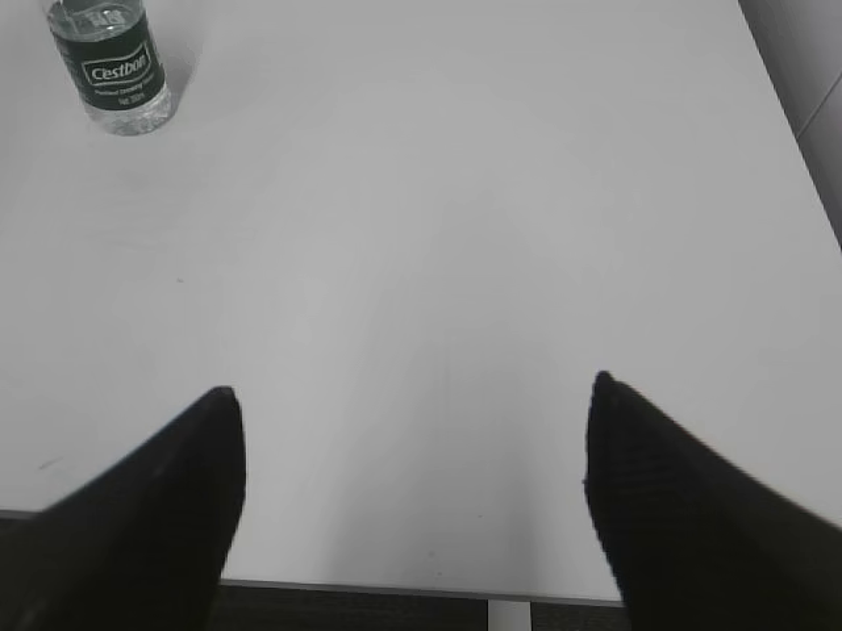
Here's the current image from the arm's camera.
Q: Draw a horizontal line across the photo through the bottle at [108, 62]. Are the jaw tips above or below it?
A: Below
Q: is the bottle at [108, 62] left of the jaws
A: Yes
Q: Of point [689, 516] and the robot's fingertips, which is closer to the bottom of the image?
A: Point [689, 516]
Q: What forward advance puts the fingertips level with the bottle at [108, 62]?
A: Roughly 33.0 centimeters
